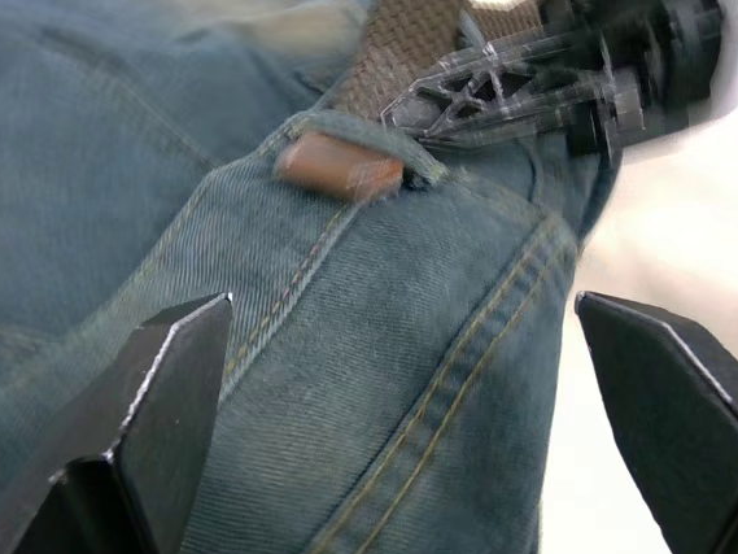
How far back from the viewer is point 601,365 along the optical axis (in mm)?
96

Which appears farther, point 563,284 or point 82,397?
point 563,284

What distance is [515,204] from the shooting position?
0.534 feet

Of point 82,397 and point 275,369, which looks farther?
point 275,369

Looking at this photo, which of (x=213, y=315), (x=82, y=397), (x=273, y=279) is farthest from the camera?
(x=273, y=279)

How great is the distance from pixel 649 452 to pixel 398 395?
0.06 m

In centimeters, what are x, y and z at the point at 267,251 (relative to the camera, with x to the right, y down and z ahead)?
(-2.6, -0.7, 13.2)

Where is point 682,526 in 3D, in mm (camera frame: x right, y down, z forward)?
(45, 36, 73)

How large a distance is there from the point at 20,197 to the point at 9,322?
3.8 centimetres

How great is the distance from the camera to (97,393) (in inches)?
2.56

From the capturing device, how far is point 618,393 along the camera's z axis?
0.09m

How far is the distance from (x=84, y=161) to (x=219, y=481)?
0.10 meters

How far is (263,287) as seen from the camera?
12.7 centimetres

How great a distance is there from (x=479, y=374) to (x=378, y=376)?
0.03 meters

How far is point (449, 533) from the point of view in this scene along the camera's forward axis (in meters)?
0.11

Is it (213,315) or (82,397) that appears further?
(213,315)

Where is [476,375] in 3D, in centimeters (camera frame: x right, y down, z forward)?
(2.6, 2.4, 12.6)

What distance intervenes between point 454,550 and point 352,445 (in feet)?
0.10

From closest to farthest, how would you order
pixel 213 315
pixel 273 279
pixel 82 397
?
pixel 82 397
pixel 213 315
pixel 273 279

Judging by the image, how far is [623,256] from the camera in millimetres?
200

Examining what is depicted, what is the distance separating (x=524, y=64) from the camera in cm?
14.8

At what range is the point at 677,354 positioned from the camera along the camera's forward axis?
73mm

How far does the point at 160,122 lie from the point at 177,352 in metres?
0.11
